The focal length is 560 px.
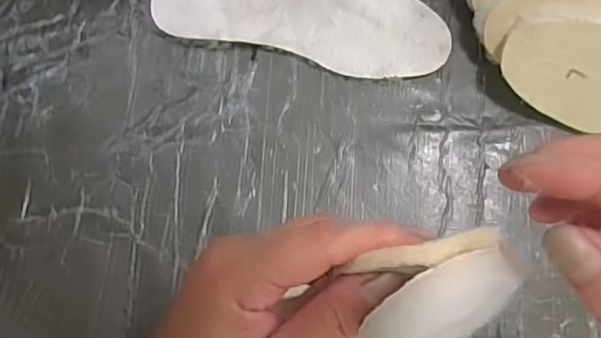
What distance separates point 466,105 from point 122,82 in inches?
13.12

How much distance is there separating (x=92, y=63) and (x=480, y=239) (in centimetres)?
45.7

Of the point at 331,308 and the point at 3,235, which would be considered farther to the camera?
the point at 3,235

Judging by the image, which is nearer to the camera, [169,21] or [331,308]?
[331,308]

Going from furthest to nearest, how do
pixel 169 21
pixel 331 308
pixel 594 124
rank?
pixel 169 21
pixel 594 124
pixel 331 308

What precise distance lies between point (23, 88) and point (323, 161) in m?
0.299

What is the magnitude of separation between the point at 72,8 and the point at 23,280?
0.871ft

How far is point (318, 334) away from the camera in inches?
8.14

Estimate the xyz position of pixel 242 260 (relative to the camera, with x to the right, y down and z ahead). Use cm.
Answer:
(-2.1, 3.2, 20.1)

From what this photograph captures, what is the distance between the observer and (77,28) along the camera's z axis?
0.553m

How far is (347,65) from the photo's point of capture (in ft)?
1.704

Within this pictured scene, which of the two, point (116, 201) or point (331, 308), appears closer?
point (331, 308)

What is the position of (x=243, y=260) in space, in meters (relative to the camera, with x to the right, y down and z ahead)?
(-0.020, 0.033, 0.202)

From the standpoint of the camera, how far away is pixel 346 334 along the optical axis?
211 mm

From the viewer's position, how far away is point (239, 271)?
202 mm

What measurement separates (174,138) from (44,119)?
12.7 centimetres

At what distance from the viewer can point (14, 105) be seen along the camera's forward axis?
54.5cm

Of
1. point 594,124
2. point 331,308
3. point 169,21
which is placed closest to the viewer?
point 331,308

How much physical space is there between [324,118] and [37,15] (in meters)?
0.305

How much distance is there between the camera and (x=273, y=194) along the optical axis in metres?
0.523

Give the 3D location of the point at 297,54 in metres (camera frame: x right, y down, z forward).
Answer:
(-0.003, -0.111, 0.529)

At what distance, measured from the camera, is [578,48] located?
0.452m

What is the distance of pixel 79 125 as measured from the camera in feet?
1.777
